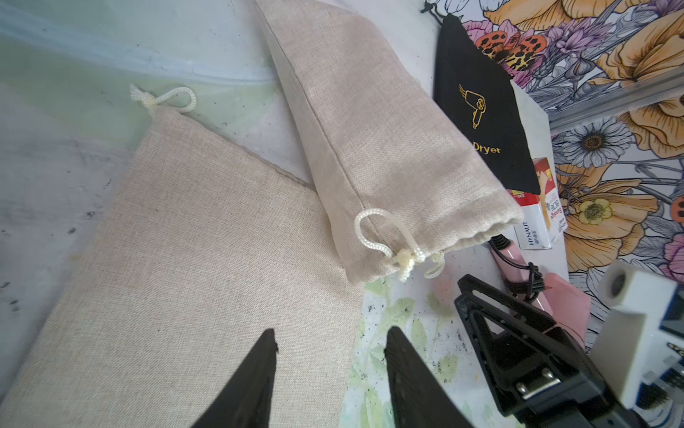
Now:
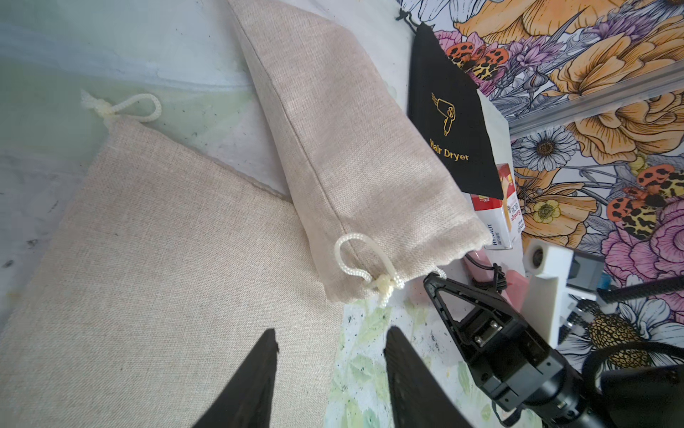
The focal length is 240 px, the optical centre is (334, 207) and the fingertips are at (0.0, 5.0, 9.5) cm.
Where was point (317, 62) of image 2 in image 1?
[337, 49]
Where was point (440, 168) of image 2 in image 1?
[462, 141]
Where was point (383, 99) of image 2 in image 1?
[403, 78]
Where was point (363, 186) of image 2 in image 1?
[383, 164]
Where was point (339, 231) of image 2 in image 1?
[359, 208]
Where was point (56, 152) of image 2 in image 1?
[110, 137]
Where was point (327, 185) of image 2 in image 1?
[348, 165]
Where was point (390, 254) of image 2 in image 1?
[411, 229]
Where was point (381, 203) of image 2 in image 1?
[401, 179]
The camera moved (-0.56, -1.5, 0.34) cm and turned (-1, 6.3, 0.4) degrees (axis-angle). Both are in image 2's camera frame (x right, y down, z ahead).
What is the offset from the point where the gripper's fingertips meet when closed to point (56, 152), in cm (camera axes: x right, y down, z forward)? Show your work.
In image 1: (110, 137)
Lens distortion: small, but non-square pixels can throw off triangulation
Estimated depth ≈ 13.5 cm
Right of the camera ≈ -15.7 cm
Down from the camera ≈ -2.9 cm
From the fingertips = (right, down, depth) - fingertips = (-15.7, -2.9, 13.5) - (0.0, 5.0, 9.5) = (-15.7, -7.9, 4.0) cm
Is that point where the fingertips would close? no
